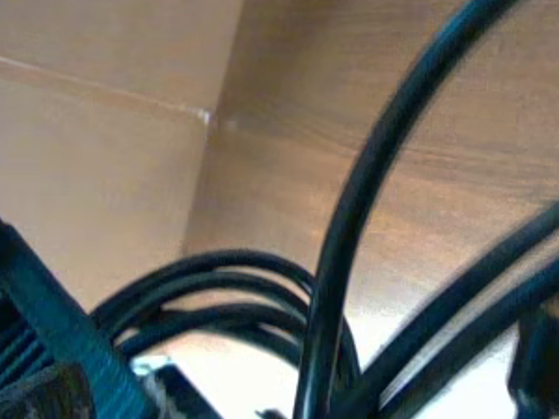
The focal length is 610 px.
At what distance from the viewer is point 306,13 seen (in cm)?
82.5

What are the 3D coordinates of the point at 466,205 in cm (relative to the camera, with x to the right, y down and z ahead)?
(16.9, -0.3, 53.0)

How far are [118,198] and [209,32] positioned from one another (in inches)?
11.60

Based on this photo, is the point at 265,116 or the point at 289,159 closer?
the point at 289,159

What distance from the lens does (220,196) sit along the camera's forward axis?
96.3 cm

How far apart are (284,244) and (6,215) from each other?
406mm

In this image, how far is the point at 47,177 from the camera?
0.933 metres

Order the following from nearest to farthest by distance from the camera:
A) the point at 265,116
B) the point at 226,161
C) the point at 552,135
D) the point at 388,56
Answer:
the point at 552,135 → the point at 388,56 → the point at 265,116 → the point at 226,161

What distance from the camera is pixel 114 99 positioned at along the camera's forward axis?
94.8cm

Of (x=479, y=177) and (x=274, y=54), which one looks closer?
(x=479, y=177)

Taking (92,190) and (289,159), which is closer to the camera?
(289,159)

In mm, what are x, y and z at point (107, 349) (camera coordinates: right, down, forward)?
(-37, 30, 143)

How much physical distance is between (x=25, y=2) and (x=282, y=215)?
447 millimetres

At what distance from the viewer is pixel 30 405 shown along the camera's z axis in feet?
0.289

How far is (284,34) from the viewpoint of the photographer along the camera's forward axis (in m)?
0.868

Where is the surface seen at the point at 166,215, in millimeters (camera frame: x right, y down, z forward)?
(-175, 8, 1026)

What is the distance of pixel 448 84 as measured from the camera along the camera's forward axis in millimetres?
572

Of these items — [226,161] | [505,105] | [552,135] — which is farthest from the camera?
[226,161]

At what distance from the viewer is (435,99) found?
585 millimetres

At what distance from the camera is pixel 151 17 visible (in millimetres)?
941

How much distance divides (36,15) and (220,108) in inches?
11.24

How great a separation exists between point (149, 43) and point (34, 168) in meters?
0.242

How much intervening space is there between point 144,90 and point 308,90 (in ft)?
0.969
